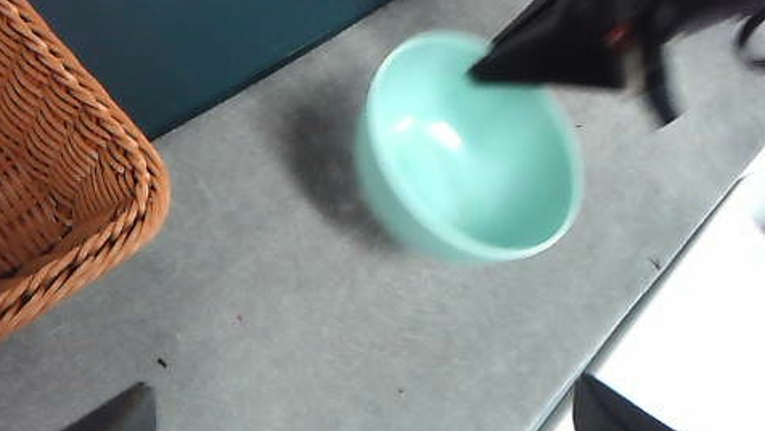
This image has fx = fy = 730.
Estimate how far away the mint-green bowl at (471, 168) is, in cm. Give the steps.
True size ≈ 12.6 cm
Edges: (361, 116), (582, 187)
Size in the image = √((582 − 361)² + (187 − 116)²) = 232 px
Depth = focal length × true size / size in the image = 730 × 12.6 / 232 = 39.6 cm
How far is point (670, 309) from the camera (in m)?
0.47
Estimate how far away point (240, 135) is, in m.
0.41
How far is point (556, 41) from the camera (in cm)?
36.0
